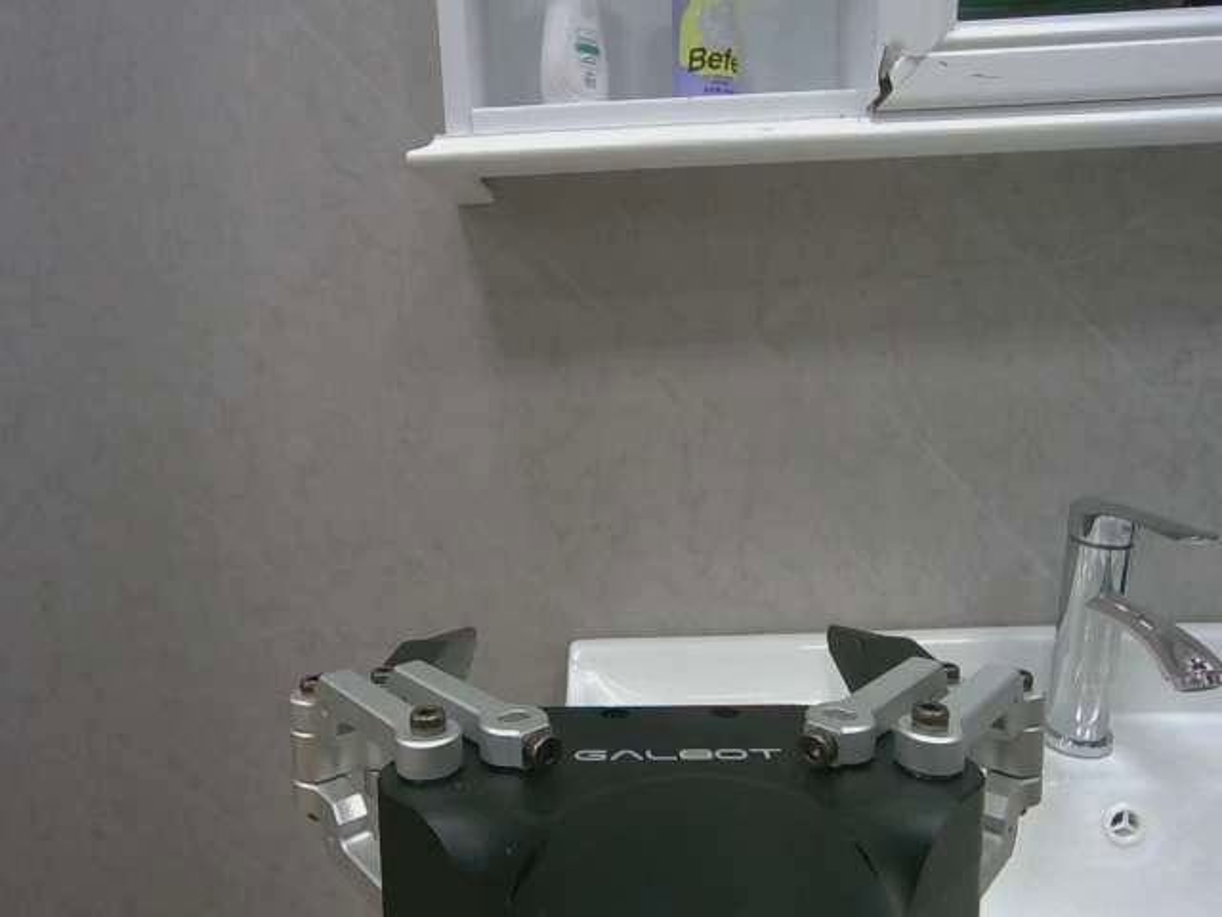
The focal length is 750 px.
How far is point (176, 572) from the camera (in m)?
0.657
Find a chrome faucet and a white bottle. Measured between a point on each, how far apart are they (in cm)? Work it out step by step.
Chrome faucet: at (1096, 610), depth ≈ 53.1 cm
White bottle: at (575, 48), depth ≈ 49.2 cm
Gap in the image plane ≈ 52.9 cm
Depth gap = 53.1 - 49.2 = 3.9 cm
Total distance = sqrt(gap in the image plane^2 + depth gap^2) = sqrt(52.9^2 + 3.9^2) = 53.0 cm
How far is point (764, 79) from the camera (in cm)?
57.0
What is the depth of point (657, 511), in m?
0.629
